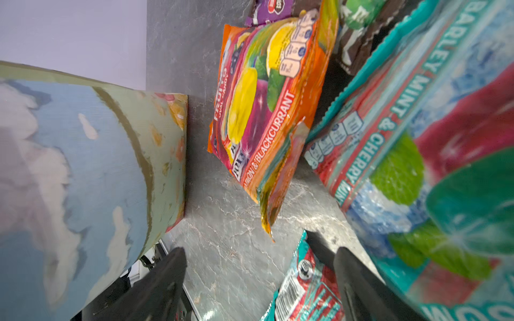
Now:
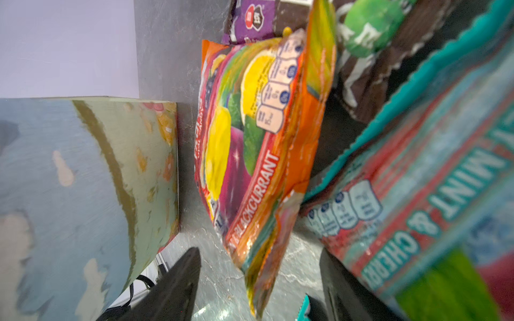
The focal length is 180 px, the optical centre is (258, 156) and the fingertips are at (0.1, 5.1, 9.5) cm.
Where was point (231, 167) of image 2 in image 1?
[255, 110]
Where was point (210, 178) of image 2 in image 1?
[233, 127]
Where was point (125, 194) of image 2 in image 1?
[143, 159]
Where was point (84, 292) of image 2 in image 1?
[113, 236]
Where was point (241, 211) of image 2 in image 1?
[262, 141]
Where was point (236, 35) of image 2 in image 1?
[258, 19]
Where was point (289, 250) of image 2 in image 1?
[292, 196]
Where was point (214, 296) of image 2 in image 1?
[216, 257]
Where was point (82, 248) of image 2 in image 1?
[110, 193]
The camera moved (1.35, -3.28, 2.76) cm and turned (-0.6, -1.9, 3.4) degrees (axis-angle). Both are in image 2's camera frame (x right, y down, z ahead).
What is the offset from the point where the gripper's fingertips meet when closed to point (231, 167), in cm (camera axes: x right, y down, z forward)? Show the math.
Same point in image 1: (255, 110)
Lens distortion: small, but non-square pixels can throw off triangulation
Estimated depth: about 8.7 cm
Right of the camera = (x - centre x) * depth / focal length = (231 - 258) * 8.7 / 180 = -1.3 cm
Down from the camera = (y - centre y) * depth / focal length = (167 - 156) * 8.7 / 180 = 0.5 cm
Offset = (right, down, depth) - fingertips = (-1.3, 0.5, 8.7) - (0.1, 5.1, 9.5) = (-1.4, -4.6, -0.8) cm
Between the fingers? no
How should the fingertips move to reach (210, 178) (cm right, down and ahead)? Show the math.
Same point in image 1: (233, 127)
Lens distortion: small
Without the rotation = (233, 127) rotated by (0.6, 1.9, -3.4) degrees = (237, 127)
Disparity in y = 127 - 178 = -51 px
Pixels from centre = 127 - 156 = -29 px
Depth = (focal length * move down - pixels from centre * move ahead) / disparity = (180 * (-3.28) - (-29) * 2.76) / (-51) = (-590.4 - (-80.04)) / (-51) = -510.36 / (-51) = 10.0 cm
Right of the camera = (x - centre x) * depth / focal length = (210 - 258) * 10.0 / 180 = -2.7 cm
Down from the camera = (y - centre y) * depth / focal length = (178 - 156) * 10.0 / 180 = 1.2 cm
Offset = (right, down, depth) - fingertips = (-2.7, 1.2, 10.0) - (0.1, 5.1, 9.5) = (-2.8, -3.9, 0.5) cm
Between the fingers? no
